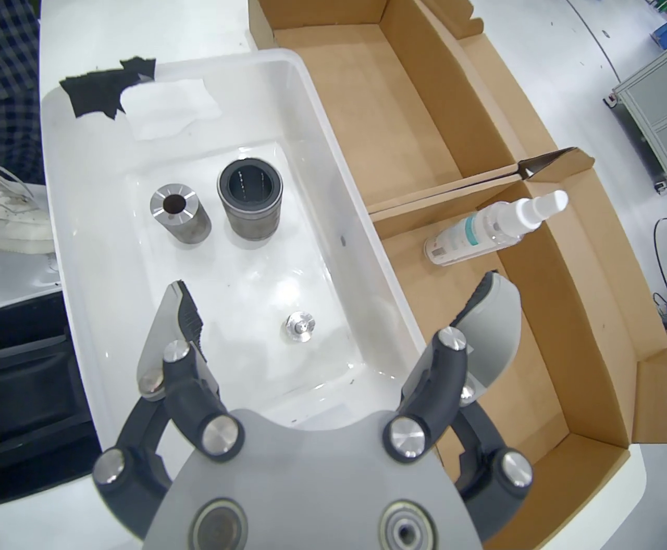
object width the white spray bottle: 3.9 cm
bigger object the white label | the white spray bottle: the white spray bottle
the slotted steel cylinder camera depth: 20.2 cm
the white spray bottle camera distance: 20.6 cm
